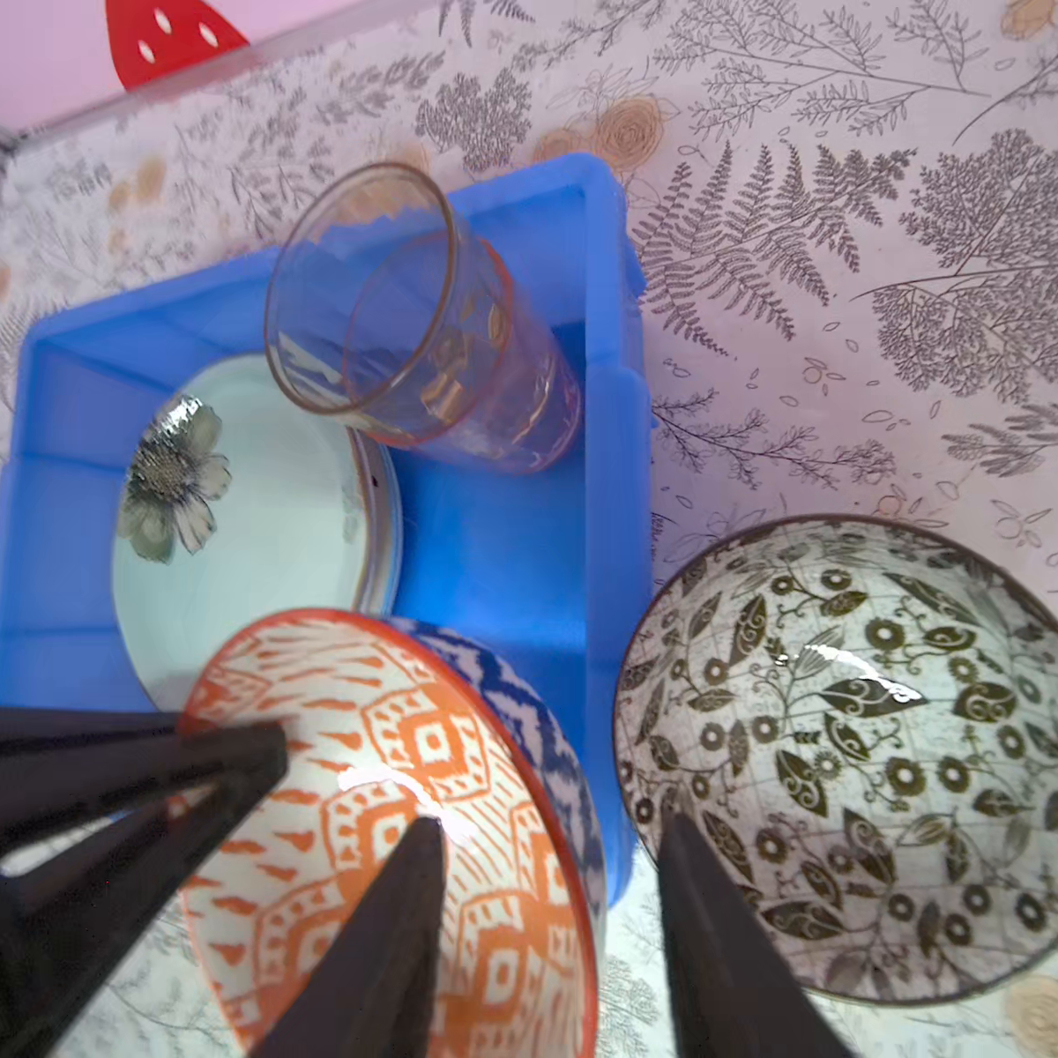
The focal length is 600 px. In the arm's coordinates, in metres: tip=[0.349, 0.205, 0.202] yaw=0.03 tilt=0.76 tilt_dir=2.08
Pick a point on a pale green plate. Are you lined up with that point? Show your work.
Pale green plate: at (264, 540)
Going straight down, the gripper lands at: (570, 833)
Gap right in the image ≈ -0.243 m
Gap up in the image ≈ 0.084 m
Image right, in the arm's axes = (cos(yaw), sin(yaw)) = (cos(0.03), sin(0.03)) = (1.000, 0.030)
Image up, in the arm's axes = (-sin(yaw), cos(yaw)) = (-0.030, 1.000)
Move = gap right * image right + gap up * image up = -0.243 * (1.000, 0.030) + 0.084 * (-0.030, 1.000) = (-0.246, 0.077) m
Goal = tip + move = (0.349, 0.205) + (-0.246, 0.077) = (0.103, 0.282) m
Length of the move = sqrt((-0.246)^2 + 0.077^2) = 0.258 m
Lined up (within 0.02 m)? 0.258 >= 0.02, so no
